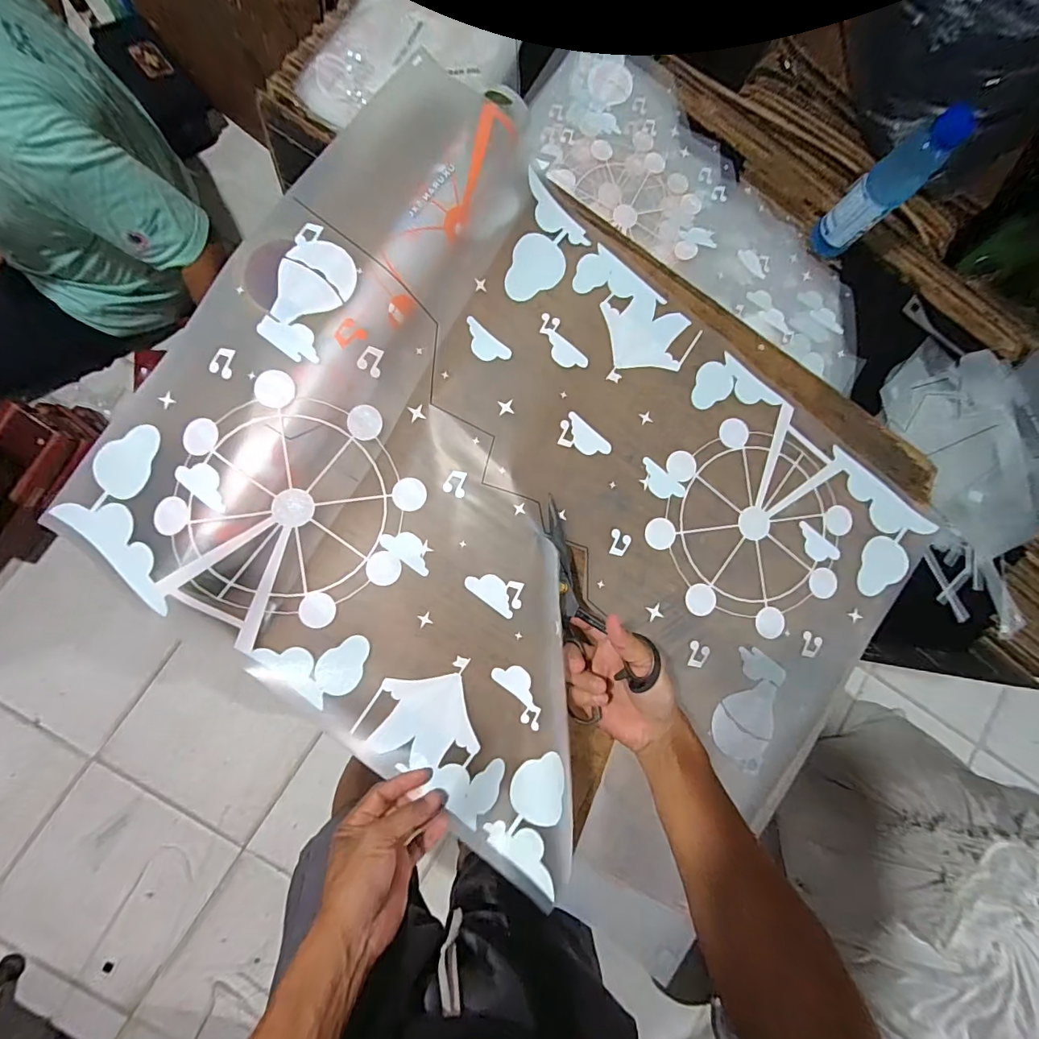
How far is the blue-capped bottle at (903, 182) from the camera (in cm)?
67.3
